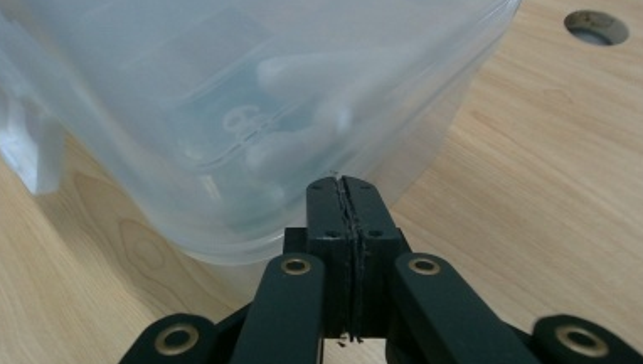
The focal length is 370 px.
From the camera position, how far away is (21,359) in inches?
7.21

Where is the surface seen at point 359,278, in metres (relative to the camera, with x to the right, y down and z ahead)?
(0.008, 0.022, 0.082)

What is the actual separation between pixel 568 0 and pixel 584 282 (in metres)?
0.276

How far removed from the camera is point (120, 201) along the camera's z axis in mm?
235

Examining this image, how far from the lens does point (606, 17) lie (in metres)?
0.329

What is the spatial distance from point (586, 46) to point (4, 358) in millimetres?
454

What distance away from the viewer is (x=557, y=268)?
8.18 inches

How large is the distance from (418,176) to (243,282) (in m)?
0.128

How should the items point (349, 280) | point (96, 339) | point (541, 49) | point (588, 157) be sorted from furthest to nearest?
point (541, 49), point (588, 157), point (96, 339), point (349, 280)

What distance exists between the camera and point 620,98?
27.7cm

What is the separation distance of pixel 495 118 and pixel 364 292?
23.0 centimetres

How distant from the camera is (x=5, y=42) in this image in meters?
0.171

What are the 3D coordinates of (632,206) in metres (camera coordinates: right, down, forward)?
(0.189, 0.015, 0.228)

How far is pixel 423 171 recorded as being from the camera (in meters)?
0.243

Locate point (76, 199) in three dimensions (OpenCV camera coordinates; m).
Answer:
(-0.163, 0.012, 0.236)

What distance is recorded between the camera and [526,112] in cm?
27.1

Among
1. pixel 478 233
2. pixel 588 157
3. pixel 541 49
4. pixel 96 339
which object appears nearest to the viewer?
pixel 96 339

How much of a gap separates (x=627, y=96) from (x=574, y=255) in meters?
0.148

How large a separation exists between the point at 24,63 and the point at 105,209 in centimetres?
9.8

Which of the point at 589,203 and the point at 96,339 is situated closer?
the point at 96,339

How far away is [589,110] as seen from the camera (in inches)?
10.67

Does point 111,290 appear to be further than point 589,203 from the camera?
No
